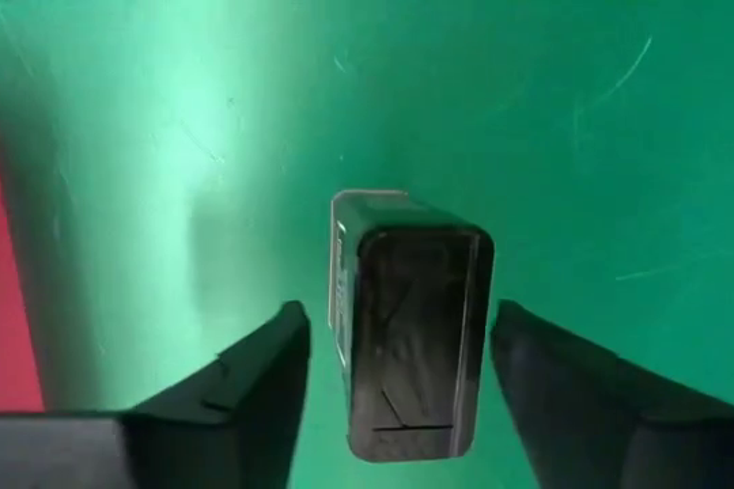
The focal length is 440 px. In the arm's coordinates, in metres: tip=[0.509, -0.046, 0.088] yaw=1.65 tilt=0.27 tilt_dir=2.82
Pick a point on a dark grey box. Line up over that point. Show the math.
Dark grey box: pixel (411, 319)
Where the gripper would land: (399, 325)
Gap right in the picture ≈ -0.002 m
Gap up in the picture ≈ 0.007 m
Picture right, in the arm's axes = (cos(yaw), sin(yaw)) = (cos(1.65), sin(1.65)) = (-0.079, 0.997)
Picture up, in the arm's axes = (-sin(yaw), cos(yaw)) = (-0.997, -0.079)
Move = gap right × picture right + gap up × picture up = -0.002 × (-0.079, 0.997) + 0.007 × (-0.997, -0.079) = (-0.007, -0.003) m
Target = tip + move = (0.509, -0.046) + (-0.007, -0.003) = (0.502, -0.049) m
Length of the move = √((-0.007)² + (-0.003)²) = 0.008 m
Lined up before the move (within 0.02 m)? 0.008 < 0.02, so yes
